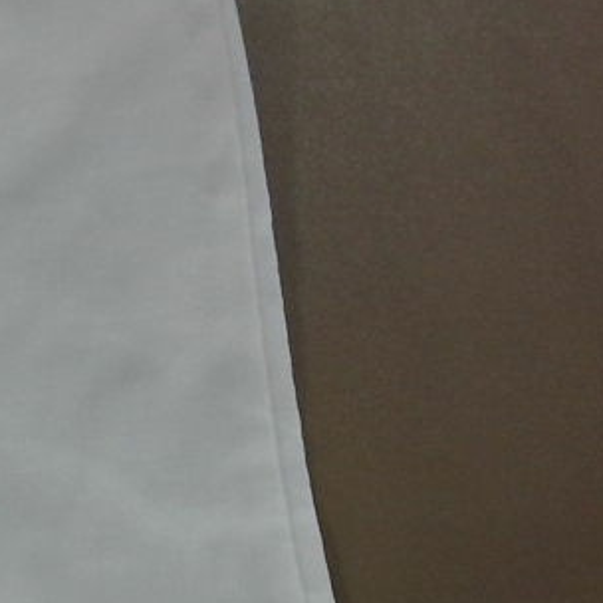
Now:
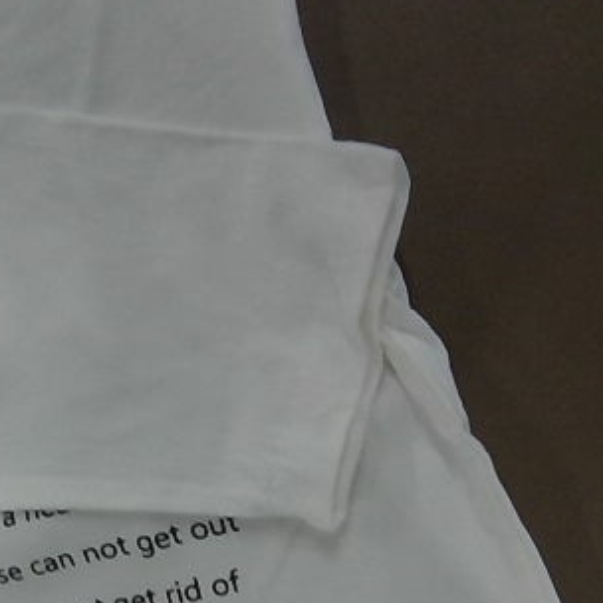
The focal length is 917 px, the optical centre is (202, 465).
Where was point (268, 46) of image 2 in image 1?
out of view
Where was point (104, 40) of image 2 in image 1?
out of view
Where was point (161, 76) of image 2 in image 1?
out of view
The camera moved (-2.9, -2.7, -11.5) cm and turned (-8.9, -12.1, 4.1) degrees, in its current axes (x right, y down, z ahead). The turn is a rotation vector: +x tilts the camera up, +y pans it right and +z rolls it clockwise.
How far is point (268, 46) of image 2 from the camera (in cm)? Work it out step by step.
In image 1: out of view, so can't triangulate
Depth ≈ 31.4 cm
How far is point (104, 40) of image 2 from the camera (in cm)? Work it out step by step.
In image 1: out of view, so can't triangulate
Depth ≈ 32.6 cm
